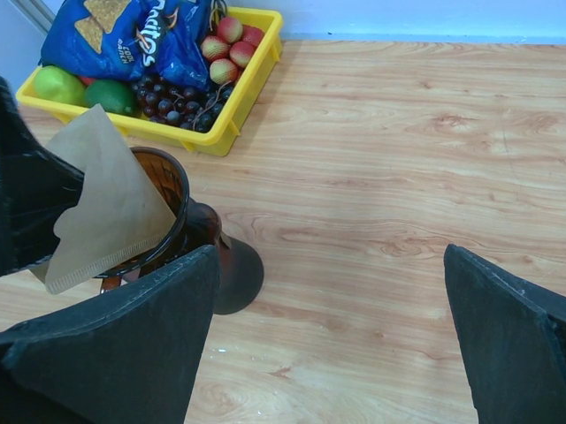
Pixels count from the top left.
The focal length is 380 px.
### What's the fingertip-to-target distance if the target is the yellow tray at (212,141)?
15.2 inches

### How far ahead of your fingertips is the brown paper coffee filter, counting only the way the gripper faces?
2.7 inches

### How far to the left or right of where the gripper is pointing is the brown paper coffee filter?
Left: 5.3 inches

